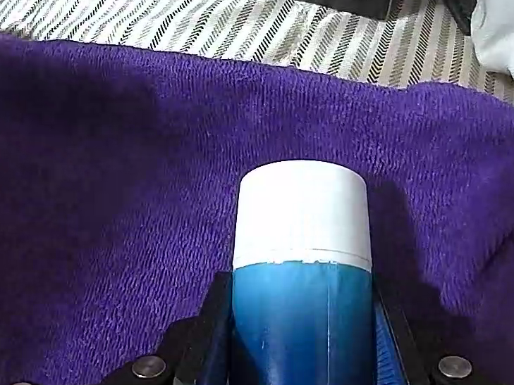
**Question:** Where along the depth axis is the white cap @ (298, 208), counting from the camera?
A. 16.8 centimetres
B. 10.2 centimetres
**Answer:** B

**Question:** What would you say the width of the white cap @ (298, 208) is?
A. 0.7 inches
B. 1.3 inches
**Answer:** B

